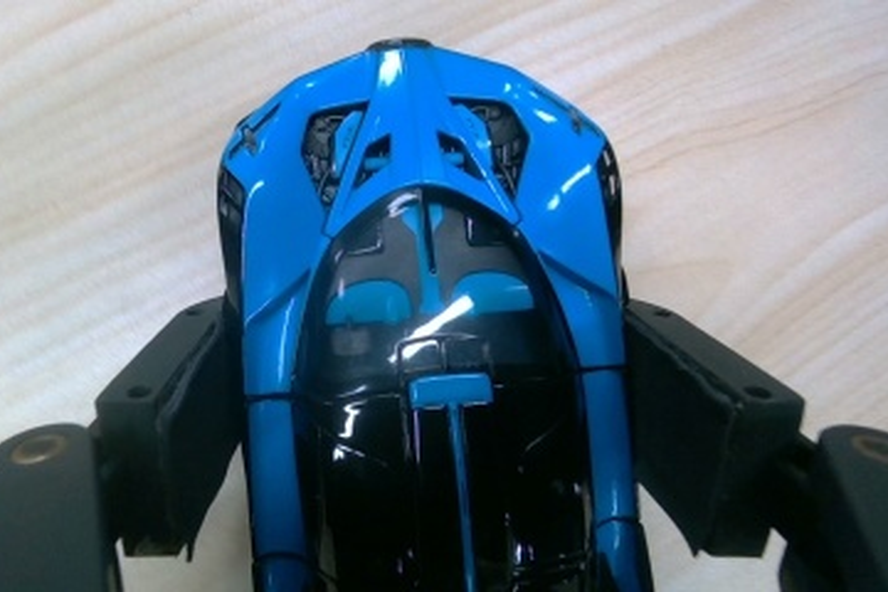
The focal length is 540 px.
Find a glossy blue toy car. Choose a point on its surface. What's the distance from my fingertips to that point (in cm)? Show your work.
Where the fingertips would meet: pixel (416, 332), depth ~ 11.4 cm
Glossy blue toy car: pixel (418, 181), depth ~ 8.0 cm
Forward = object depth - fingertip depth = 8.0 - 11.4 = -3.4 cm
Right of the fingertips ~ -0.3 cm
Down from the fingertips ~ -2.5 cm
Straight-line distance = sqrt(forward**2 + right**2 + down**2) = sqrt((-3.4)**2 + (-0.3)**2 + (-2.5)**2) = 4.2 cm
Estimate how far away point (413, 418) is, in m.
0.075
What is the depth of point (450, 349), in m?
0.076
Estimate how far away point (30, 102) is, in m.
0.126
